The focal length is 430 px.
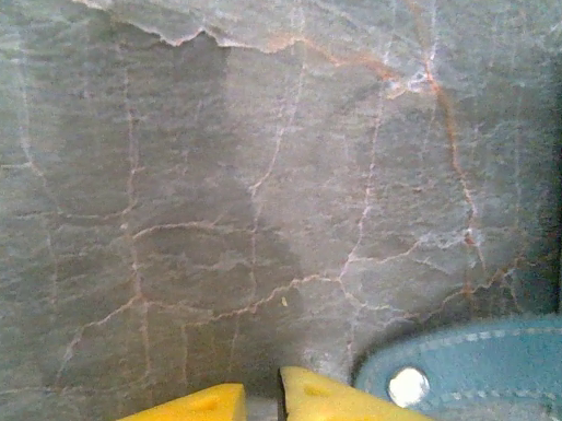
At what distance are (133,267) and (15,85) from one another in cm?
3.5

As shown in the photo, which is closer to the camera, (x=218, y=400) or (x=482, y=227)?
(x=218, y=400)

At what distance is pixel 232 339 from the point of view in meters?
0.087

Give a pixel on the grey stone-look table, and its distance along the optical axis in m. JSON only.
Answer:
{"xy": [184, 187], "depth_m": 0.076}

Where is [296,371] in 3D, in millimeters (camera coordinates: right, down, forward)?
(3, 32, 85)

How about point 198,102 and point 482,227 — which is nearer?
point 198,102

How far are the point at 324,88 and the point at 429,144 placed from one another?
1.01 inches

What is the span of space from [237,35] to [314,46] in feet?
0.045

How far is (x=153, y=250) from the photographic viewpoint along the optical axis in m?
0.077

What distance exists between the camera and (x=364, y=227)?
0.293ft

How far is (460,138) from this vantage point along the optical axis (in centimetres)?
9.0

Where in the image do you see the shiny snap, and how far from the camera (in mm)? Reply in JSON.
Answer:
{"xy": [409, 386], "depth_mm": 100}

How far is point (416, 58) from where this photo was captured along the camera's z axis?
0.083m

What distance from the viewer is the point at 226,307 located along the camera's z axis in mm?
85

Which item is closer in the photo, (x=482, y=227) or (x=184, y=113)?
(x=184, y=113)

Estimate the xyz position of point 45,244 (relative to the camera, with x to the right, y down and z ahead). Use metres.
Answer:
(-0.040, 0.006, 0.071)

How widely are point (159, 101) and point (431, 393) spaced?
0.285 feet

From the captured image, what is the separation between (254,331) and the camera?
0.088m

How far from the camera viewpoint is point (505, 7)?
0.280 ft
